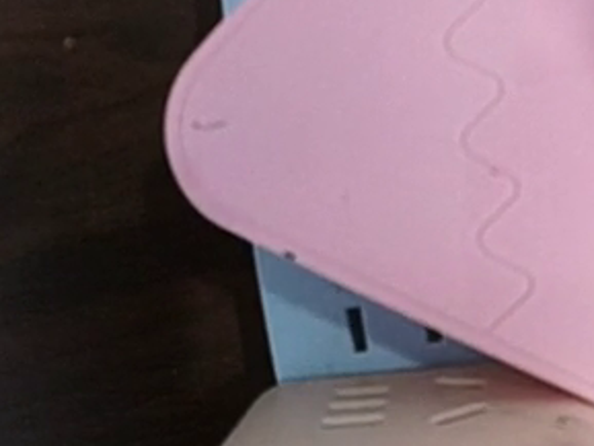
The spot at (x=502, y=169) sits 8.6 centimeters from the camera.
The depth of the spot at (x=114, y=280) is 14.3 centimeters.
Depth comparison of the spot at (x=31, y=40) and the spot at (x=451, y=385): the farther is the spot at (x=31, y=40).
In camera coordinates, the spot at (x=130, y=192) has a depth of 14.3 centimeters.
